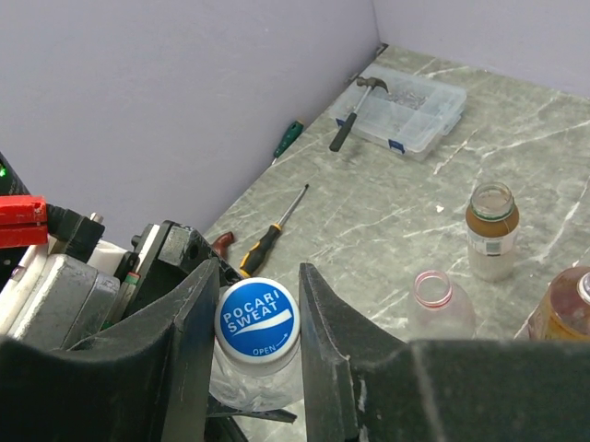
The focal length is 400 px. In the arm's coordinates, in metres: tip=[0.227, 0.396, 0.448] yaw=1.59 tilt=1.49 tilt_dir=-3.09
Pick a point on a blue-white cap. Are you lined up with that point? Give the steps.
Blue-white cap: pixel (257, 313)
Spot straight below the gripper: (429, 426)
Gap right in the image ~ 0.003 m
Gap up in the image ~ -0.020 m (measured parallel to the ground, though from here the point appears above the landing spot)
Image right, in the arm's axes = (cos(yaw), sin(yaw)) = (cos(1.59), sin(1.59)) = (-0.019, 1.000)
Image up, in the arm's axes = (-sin(yaw), cos(yaw)) = (-1.000, -0.019)
Move = gap right * image right + gap up * image up = 0.003 * (-0.019, 1.000) + (-0.020) * (-1.000, -0.019) = (0.020, 0.003) m
Goal = tip + move = (0.227, 0.396) + (0.020, 0.003) = (0.247, 0.399) m
Length of the move = sqrt(0.020**2 + 0.003**2) = 0.02022 m
Lined up (within 0.02 m)? 0.02022 >= 0.02, so no
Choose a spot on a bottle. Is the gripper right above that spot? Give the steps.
Bottle: pixel (585, 312)
Spot straight below the gripper: (429, 426)
Gap right in the image ~ 0.161 m
Gap up in the image ~ 0.059 m
Image right, in the arm's axes = (cos(yaw), sin(yaw)) = (cos(1.59), sin(1.59)) = (-0.019, 1.000)
Image up, in the arm's axes = (-sin(yaw), cos(yaw)) = (-1.000, -0.019)
Move = gap right * image right + gap up * image up = 0.161 * (-0.019, 1.000) + 0.059 * (-1.000, -0.019) = (-0.062, 0.160) m
Goal = tip + move = (0.227, 0.396) + (-0.062, 0.160) = (0.165, 0.556) m
Length of the move = sqrt((-0.062)**2 + 0.160**2) = 0.172 m
Lined up (within 0.02 m)? 0.172 >= 0.02, so no
